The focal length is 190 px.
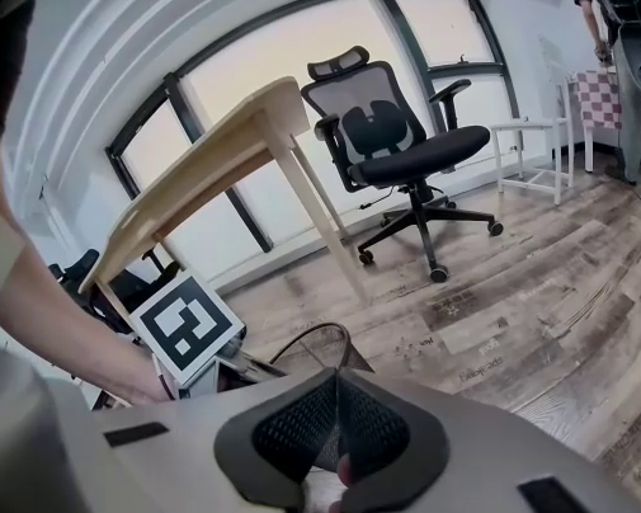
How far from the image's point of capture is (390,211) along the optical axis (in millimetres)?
1111

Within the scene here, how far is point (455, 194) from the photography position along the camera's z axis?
3.760 ft

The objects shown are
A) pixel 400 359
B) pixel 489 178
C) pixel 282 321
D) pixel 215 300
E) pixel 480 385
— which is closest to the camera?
pixel 215 300

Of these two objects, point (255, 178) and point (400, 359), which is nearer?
point (400, 359)

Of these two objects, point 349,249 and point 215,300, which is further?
point 349,249

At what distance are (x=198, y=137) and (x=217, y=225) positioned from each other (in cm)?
71.0

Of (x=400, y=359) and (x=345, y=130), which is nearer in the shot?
(x=400, y=359)

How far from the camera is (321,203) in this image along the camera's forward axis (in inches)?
58.86

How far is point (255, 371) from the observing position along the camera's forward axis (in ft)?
0.492

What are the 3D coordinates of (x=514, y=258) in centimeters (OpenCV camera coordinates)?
(72.2, -1.4, 51.6)

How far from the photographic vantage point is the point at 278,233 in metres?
1.635

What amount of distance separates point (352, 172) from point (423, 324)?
1.927ft

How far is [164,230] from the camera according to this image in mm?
1181

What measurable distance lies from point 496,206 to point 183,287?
1.324 metres

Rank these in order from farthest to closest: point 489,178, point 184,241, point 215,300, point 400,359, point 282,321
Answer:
point 184,241
point 489,178
point 282,321
point 400,359
point 215,300

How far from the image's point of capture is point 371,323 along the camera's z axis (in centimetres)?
63.0

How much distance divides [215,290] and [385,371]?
1.505 meters

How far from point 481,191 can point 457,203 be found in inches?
9.89

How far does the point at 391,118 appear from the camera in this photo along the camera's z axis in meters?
0.840

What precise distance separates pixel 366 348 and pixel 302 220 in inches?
48.40

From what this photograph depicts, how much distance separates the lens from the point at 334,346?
61.9 cm

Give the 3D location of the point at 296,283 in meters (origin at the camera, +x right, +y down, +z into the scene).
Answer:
(-0.143, 0.158, 1.114)

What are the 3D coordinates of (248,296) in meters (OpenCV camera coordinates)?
(-0.506, 0.270, 1.285)
